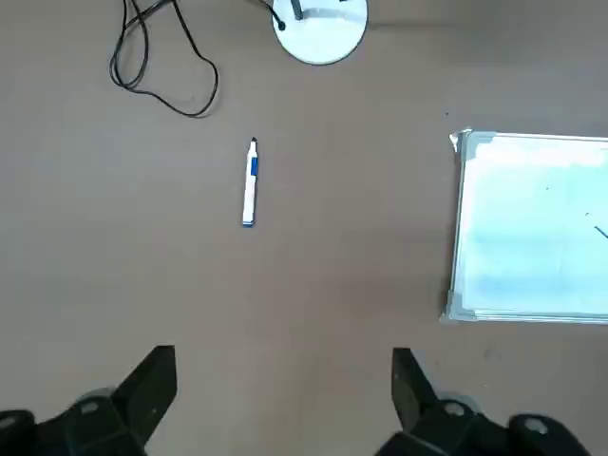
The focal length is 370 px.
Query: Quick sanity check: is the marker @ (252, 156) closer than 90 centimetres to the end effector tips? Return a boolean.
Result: true
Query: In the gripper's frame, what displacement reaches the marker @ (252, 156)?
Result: left: 8.0 centimetres / up: 11.5 centimetres / forward: 42.2 centimetres
